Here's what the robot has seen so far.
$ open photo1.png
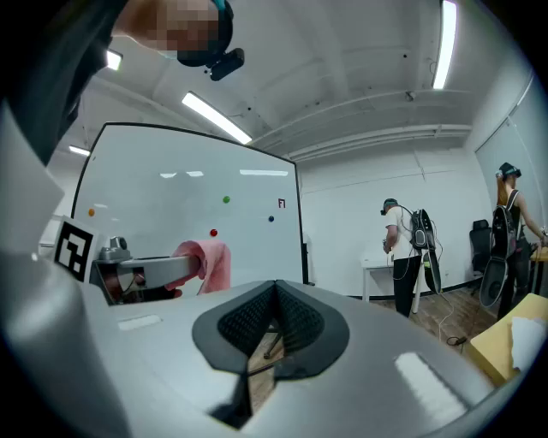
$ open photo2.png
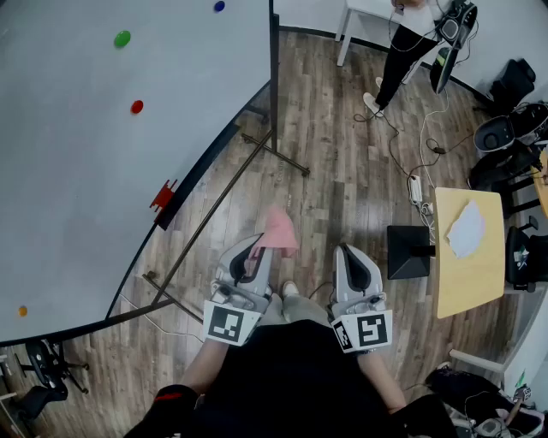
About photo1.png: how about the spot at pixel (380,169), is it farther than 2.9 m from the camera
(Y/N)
N
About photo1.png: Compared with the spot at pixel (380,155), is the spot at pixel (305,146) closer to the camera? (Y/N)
N
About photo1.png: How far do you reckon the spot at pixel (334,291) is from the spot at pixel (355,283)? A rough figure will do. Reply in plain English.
Close to 0.4 m.
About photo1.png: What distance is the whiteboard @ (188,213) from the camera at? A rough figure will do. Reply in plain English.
It's roughly 0.5 m from the lens.
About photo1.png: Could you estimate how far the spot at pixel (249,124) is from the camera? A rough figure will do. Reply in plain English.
2.4 m or so.
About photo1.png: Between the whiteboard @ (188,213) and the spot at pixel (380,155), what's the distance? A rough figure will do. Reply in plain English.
I get 2.9 m.
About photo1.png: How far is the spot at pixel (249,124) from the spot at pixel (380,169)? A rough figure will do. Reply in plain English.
Best guess: 2.8 m.
